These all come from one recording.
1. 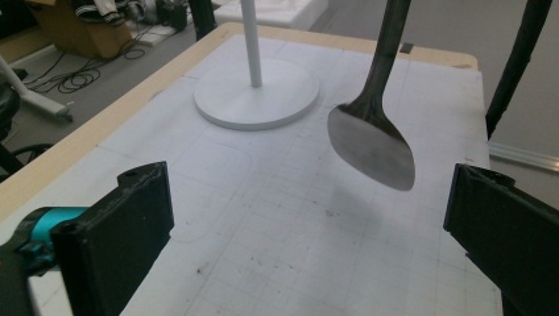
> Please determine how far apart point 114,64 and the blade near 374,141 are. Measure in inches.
84.4 inches
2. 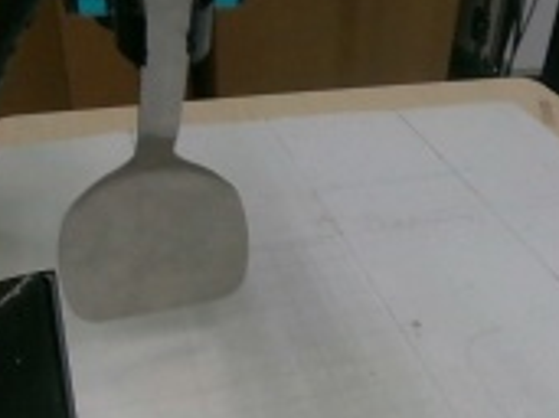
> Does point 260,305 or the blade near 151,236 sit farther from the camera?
point 260,305
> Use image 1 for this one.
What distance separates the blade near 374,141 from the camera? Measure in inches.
9.7 inches
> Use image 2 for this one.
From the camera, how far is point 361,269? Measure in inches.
18.6 inches
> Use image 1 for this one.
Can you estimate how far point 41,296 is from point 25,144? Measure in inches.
60.9 inches
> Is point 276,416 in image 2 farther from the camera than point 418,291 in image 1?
yes
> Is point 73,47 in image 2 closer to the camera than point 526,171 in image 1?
no
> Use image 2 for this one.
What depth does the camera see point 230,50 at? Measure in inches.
76.1 inches
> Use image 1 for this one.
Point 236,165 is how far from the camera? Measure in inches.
14.6 inches
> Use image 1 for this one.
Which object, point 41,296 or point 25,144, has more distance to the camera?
point 25,144
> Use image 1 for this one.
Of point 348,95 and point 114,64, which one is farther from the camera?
point 114,64
